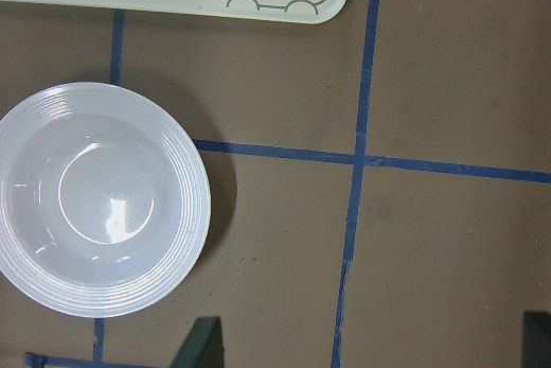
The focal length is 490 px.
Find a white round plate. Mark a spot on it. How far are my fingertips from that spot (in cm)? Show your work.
Where the fingertips would meet: pixel (369, 325), depth ≈ 16.0 cm
White round plate: pixel (96, 197), depth ≈ 48.8 cm
Ahead = object depth - fingertip depth = 48.8 - 16.0 = 32.8 cm
Right of the fingertips ≈ -24.5 cm
Down from the fingertips ≈ -0.8 cm
Distance = √(ahead² + right² + down²) = √(32.8² + (-24.5)² + (-0.8)²) = 40.9 cm
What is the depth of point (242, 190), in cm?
49.2
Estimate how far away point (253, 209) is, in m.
0.49
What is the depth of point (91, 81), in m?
0.48
